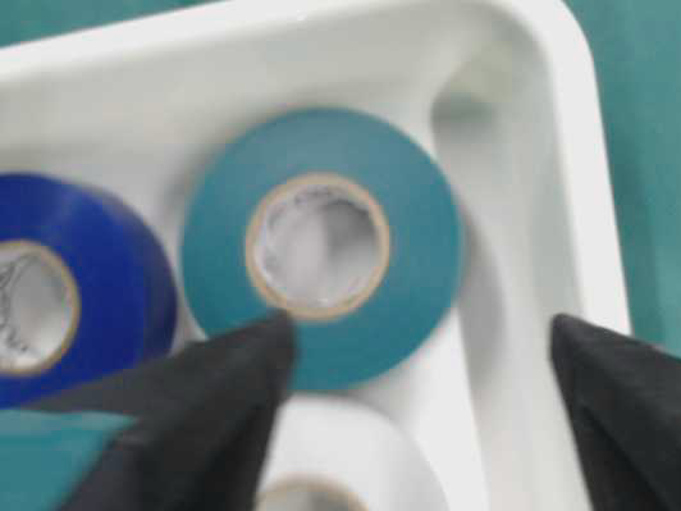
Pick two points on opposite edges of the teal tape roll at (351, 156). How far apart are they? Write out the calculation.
True size ≈ 6.7 cm
Edges: (208, 174), (440, 317)
Size in pixels = √((440 − 208)² + (317 − 174)²) = 273 px
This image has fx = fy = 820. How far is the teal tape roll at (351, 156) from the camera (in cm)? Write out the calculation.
Distance from the camera = focal length × true size ÷ size in pixels = 820 × 6.7 ÷ 273 = 20.1 cm
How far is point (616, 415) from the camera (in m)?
0.13
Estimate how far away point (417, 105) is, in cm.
20.3
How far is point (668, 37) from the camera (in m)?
0.20
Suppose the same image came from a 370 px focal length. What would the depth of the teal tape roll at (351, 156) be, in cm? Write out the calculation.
Distance from the camera = focal length × true size ÷ size in pixels = 370 × 6.7 ÷ 273 = 9.1 cm
